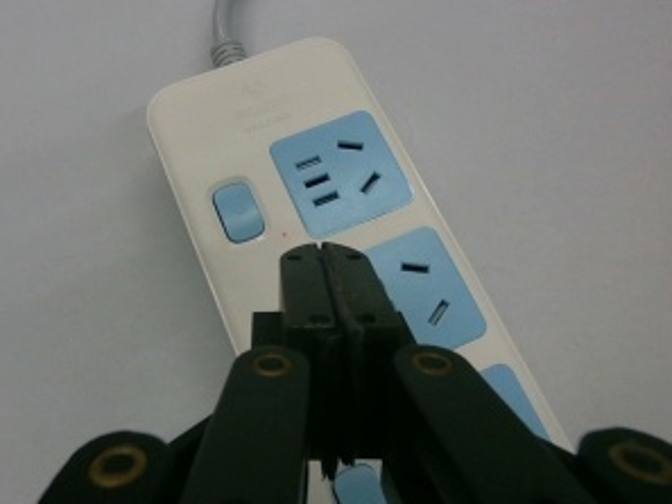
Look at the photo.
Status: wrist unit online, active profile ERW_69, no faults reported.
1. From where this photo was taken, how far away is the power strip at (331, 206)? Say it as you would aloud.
Six inches.
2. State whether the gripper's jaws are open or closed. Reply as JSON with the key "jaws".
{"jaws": "closed"}
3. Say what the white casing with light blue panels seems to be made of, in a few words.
Hard plastic
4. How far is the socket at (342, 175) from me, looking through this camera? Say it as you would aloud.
Six inches.
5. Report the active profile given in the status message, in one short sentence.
The active profile is ERW_69.
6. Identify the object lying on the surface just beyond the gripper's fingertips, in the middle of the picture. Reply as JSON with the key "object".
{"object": "power strip"}
